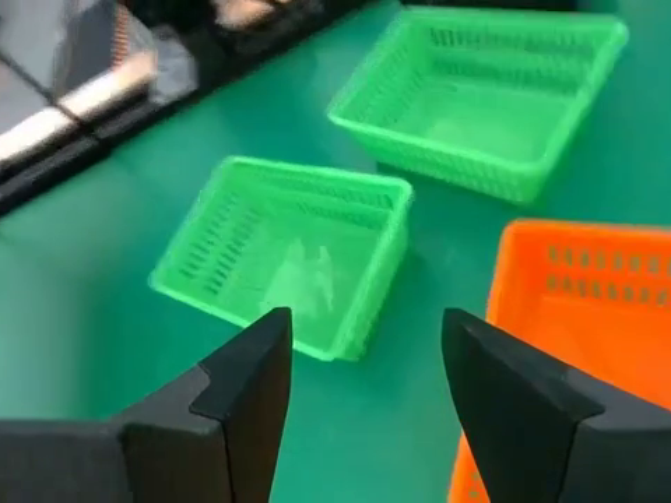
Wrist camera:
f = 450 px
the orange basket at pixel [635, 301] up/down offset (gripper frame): 4 cm down.
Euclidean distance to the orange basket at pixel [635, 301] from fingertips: 19 cm.
